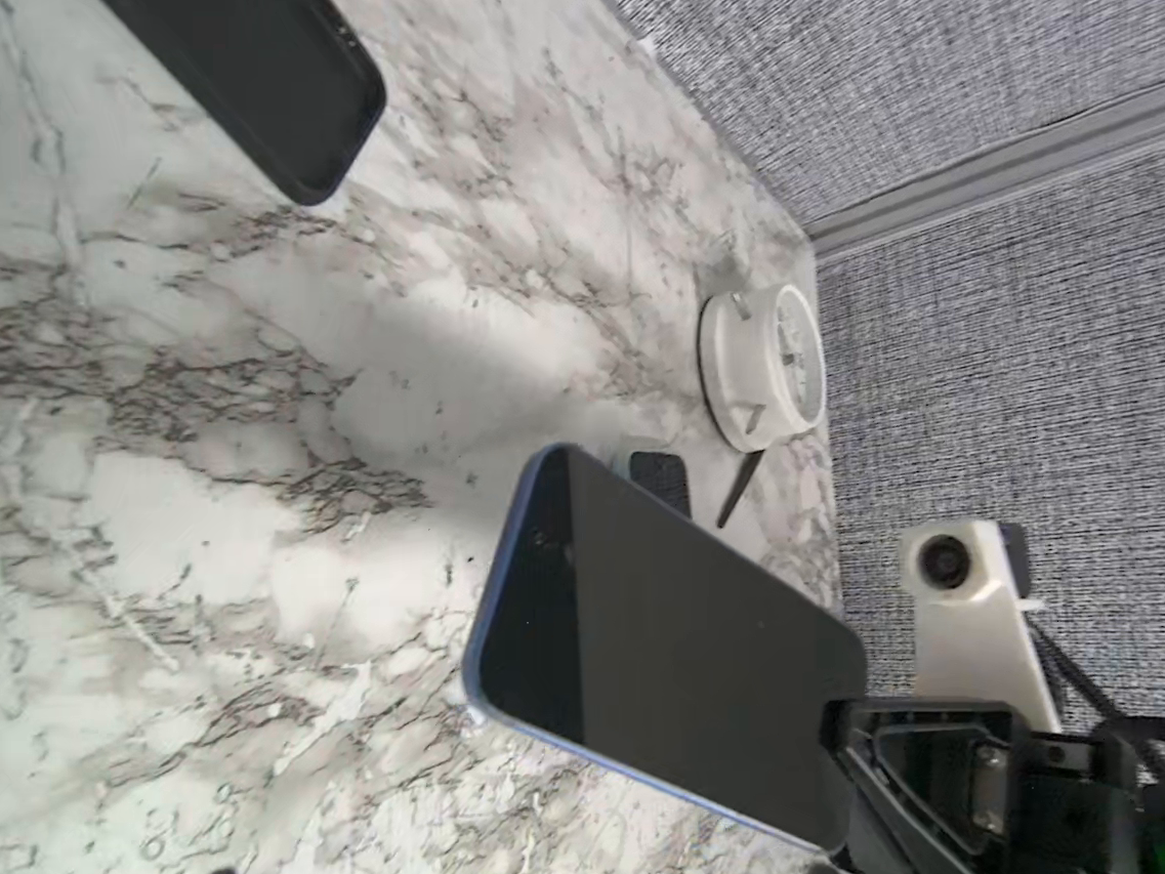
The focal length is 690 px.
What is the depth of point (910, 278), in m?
0.73
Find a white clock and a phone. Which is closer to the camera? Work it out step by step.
White clock: at (757, 331), depth ~ 46.8 cm
Phone: at (648, 651), depth ~ 18.4 cm
Depths: 18.4 < 46.8
Closer: phone
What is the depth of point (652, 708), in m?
0.18
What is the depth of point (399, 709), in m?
0.26
